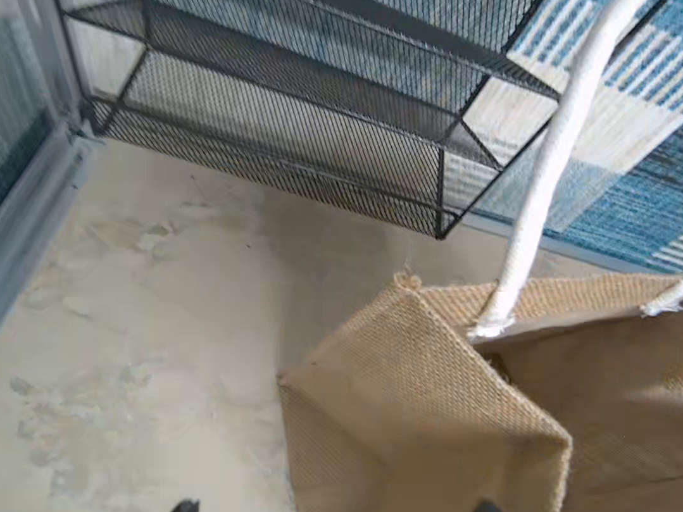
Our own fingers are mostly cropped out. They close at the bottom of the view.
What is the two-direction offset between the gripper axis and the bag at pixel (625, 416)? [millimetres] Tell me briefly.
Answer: You'd move 193 millimeters right and 143 millimeters down.
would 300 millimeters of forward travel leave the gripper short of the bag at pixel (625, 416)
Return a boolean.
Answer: False
